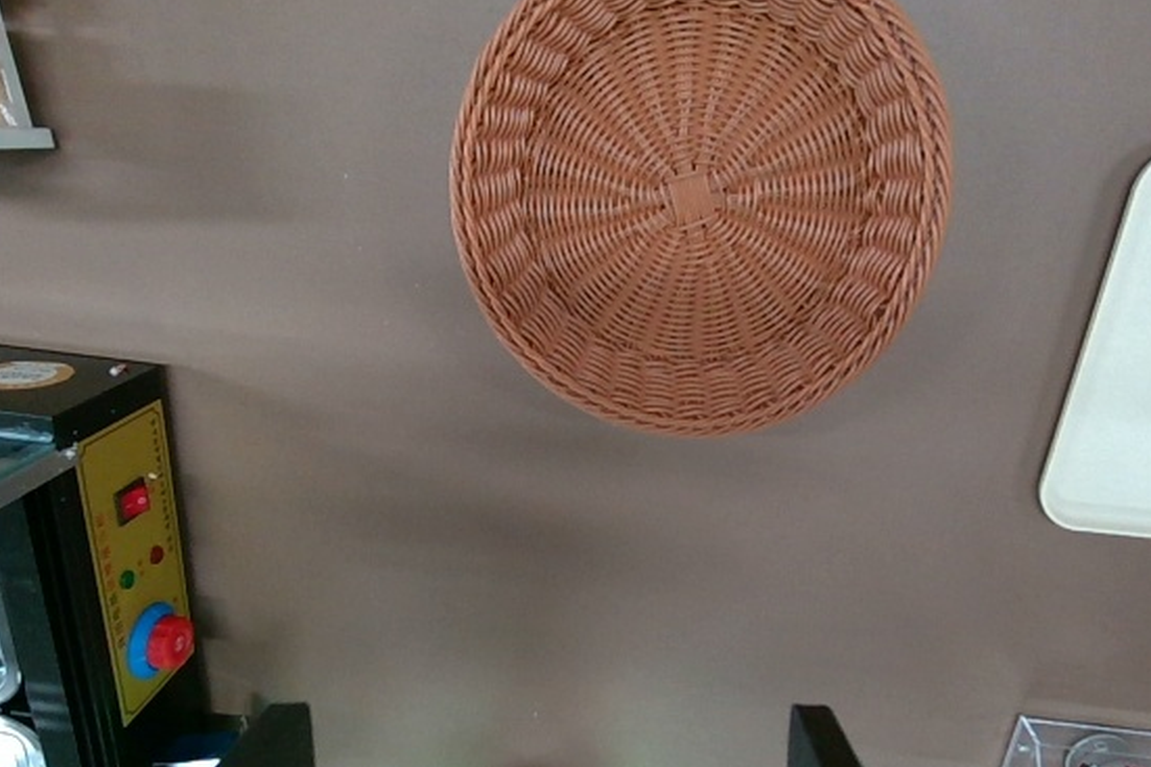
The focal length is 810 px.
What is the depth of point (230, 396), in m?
0.611
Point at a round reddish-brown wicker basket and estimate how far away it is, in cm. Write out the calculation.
Position in the image: (702, 166)
Edges: (452, 190), (949, 190)
Span in the image = 949 - 452 = 497 px
Physical span ~ 29.1 cm
Depth = focal length * physical span / span in the image = 810 * 29.1 / 497 = 47.4 cm
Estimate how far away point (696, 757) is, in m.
0.711
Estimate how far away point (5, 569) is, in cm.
52.2
